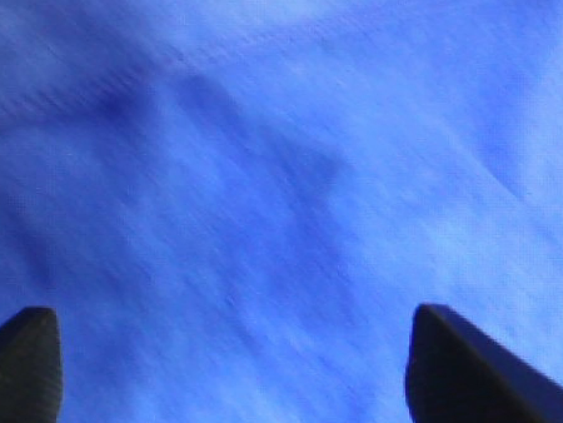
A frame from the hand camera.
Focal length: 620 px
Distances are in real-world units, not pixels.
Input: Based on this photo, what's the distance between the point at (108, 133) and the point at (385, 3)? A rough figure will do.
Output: Around 9 centimetres, point to point.
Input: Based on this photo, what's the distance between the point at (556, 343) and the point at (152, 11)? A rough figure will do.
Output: Around 17 centimetres, point to point.
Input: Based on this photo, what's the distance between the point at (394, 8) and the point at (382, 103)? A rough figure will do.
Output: Around 3 centimetres, point to point.
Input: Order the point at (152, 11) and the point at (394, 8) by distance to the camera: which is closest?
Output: The point at (152, 11) is nearer the lens.
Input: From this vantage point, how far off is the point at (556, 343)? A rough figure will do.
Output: About 22 centimetres.
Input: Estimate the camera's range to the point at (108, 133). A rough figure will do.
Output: It's about 15 centimetres away.
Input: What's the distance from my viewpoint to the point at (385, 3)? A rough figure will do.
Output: Close to 18 centimetres.
